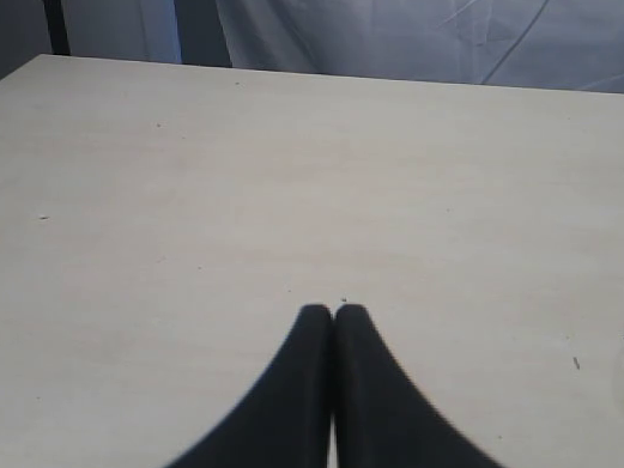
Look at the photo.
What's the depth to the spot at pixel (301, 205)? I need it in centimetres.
44.3 centimetres
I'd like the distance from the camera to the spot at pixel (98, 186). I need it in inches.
17.9 inches
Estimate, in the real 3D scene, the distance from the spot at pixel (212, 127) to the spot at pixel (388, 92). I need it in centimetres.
19.8 centimetres
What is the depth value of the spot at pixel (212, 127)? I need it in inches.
21.2 inches
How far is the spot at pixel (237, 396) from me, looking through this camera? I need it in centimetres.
31.0 centimetres
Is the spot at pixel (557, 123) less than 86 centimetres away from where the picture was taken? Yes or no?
yes
